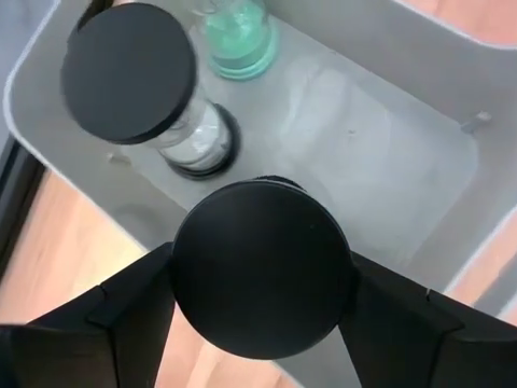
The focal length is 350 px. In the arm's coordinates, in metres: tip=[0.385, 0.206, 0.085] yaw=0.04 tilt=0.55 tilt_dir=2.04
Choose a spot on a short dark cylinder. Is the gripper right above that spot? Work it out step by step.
Short dark cylinder: pixel (261, 267)
Where the gripper would land: (250, 258)
Gap right in the image ~ 0.006 m
Gap up in the image ~ -0.001 m
Image right, in the arm's axes = (cos(yaw), sin(yaw)) = (cos(0.04), sin(0.04)) = (0.999, 0.040)
Image up, in the arm's axes = (-sin(yaw), cos(yaw)) = (-0.040, 0.999)
Move = gap right * image right + gap up * image up = 0.006 * (0.999, 0.040) + (-0.001) * (-0.040, 0.999) = (0.006, -0.001) m
New position = tip + move = (0.385, 0.206) + (0.006, -0.001) = (0.391, 0.205) m
Length of the move = sqrt(0.006**2 + (-0.001)**2) = 0.006 m
Lined up (within 0.02 m)? 0.006 < 0.02, so yes
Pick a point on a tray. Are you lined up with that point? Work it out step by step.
Tray: pixel (377, 140)
Where the gripper would land: (250, 258)
Gap right in the image ~ 0.054 m
Gap up in the image ~ 0.060 m
Image right, in the arm's axes = (cos(yaw), sin(yaw)) = (cos(0.04), sin(0.04)) = (0.999, 0.040)
Image up, in the arm's axes = (-sin(yaw), cos(yaw)) = (-0.040, 0.999)
Move = gap right * image right + gap up * image up = 0.054 * (0.999, 0.040) + 0.060 * (-0.040, 0.999) = (0.052, 0.062) m
New position = tip + move = (0.385, 0.206) + (0.052, 0.062) = (0.437, 0.268) m
Length of the move = sqrt(0.052**2 + 0.062**2) = 0.081 m
Lined up (within 0.02 m)? 0.081 >= 0.02, so no
